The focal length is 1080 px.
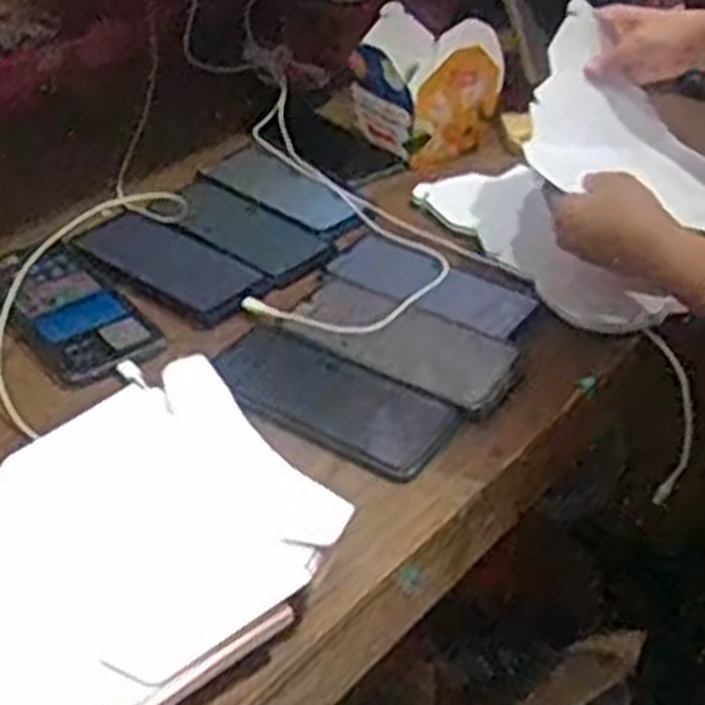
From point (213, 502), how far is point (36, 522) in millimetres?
94

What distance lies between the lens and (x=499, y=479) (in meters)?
0.637

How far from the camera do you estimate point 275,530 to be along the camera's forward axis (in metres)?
0.566

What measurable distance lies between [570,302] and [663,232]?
0.096 metres

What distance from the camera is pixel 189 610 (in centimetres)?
53.6

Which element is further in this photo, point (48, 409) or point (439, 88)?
point (439, 88)

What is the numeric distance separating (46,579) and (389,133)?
54.4 cm

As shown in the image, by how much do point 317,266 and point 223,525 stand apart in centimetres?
28.3

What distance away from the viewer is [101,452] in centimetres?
61.0

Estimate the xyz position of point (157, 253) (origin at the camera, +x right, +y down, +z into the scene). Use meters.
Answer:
(-0.148, -0.075, 0.809)

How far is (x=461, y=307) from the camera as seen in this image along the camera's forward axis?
0.775 metres

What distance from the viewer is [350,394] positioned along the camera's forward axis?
0.691 metres

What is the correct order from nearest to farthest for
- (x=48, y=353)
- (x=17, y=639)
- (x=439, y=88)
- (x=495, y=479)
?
(x=17, y=639), (x=495, y=479), (x=48, y=353), (x=439, y=88)

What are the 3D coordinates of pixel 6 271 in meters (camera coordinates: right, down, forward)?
(-0.253, -0.059, 0.772)

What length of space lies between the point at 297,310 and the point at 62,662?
0.315 m

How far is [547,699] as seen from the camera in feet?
3.486

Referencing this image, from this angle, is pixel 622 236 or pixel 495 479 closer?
pixel 495 479

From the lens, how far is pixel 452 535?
24.55 inches

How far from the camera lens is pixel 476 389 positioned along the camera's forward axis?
69.1 centimetres

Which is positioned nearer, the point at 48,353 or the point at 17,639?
the point at 17,639

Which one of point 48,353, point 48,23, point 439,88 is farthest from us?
point 439,88

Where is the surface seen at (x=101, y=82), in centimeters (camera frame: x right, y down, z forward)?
(-20.9, -22.3, 86.6)

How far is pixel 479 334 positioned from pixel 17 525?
13.14 inches
